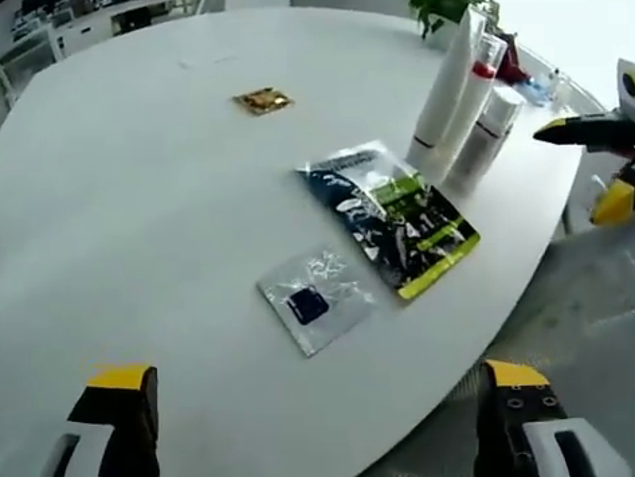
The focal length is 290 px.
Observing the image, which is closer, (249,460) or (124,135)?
(249,460)

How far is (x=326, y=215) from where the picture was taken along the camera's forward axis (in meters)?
0.236

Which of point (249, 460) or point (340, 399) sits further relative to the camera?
point (340, 399)

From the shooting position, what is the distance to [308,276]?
201 mm

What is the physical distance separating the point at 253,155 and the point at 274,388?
21.3 centimetres

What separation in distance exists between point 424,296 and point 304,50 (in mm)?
540

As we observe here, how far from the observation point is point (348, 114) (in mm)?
345

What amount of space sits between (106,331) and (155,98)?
33.4 cm

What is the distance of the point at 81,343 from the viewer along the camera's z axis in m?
0.139

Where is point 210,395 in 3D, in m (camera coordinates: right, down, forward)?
(-0.064, 0.094, 0.143)

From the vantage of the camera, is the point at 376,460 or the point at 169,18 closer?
the point at 376,460

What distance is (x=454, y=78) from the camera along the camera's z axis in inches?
8.12

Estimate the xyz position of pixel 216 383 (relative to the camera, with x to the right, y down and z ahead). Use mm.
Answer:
(-61, 88, 148)

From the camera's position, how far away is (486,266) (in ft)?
0.757

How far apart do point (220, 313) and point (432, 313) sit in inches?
5.98

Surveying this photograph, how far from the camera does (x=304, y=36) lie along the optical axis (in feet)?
1.899

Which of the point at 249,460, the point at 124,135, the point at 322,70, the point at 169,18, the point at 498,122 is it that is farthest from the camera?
the point at 169,18

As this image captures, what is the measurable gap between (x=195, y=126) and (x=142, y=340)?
0.242m

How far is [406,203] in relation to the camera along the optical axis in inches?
10.04

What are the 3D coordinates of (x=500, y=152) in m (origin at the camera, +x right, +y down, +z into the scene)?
(0.292, -0.137, 0.372)

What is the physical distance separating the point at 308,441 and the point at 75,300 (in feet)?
0.638

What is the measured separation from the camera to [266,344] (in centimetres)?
16.8

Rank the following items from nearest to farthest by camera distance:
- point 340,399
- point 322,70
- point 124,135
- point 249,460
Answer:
point 249,460 < point 340,399 < point 124,135 < point 322,70
